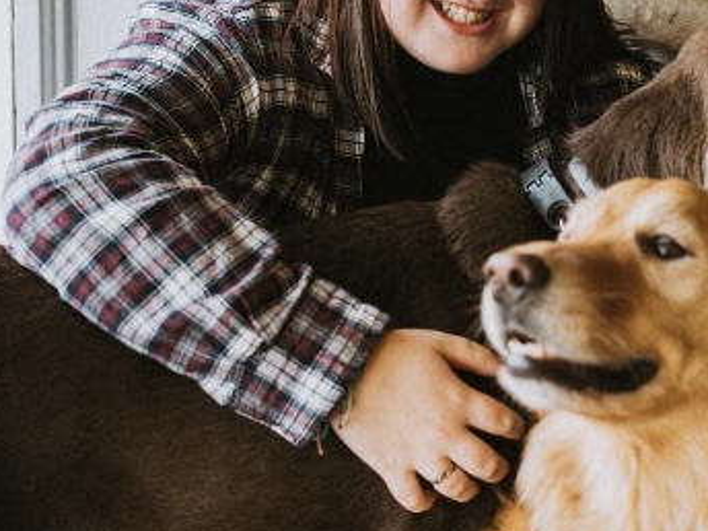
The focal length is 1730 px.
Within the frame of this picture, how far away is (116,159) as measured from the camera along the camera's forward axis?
68.5 inches

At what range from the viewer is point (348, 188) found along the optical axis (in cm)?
209

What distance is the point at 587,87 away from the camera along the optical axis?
6.95 feet

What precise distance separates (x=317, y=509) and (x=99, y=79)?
0.51 meters

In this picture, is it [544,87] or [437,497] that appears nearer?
[437,497]

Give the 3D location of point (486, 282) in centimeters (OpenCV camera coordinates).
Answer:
(12, 2, 159)

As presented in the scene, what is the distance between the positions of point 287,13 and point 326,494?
1.92 feet

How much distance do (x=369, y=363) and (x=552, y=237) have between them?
0.86 ft

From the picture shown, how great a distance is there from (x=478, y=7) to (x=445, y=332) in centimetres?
39

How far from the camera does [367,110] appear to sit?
78.9 inches

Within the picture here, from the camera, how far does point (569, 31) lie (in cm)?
206

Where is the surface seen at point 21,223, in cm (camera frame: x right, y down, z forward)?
(-32, -4, 174)

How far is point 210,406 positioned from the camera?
1.75 metres

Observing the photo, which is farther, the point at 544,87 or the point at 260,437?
the point at 544,87

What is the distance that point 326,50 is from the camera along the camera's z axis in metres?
2.02

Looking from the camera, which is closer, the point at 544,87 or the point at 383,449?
the point at 383,449

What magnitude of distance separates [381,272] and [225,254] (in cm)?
19

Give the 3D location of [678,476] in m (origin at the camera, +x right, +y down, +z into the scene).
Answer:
(0.28, 0.18, 1.49)

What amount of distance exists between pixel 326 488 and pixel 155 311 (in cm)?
26

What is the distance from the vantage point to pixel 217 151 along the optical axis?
195 centimetres

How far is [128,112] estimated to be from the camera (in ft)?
6.00
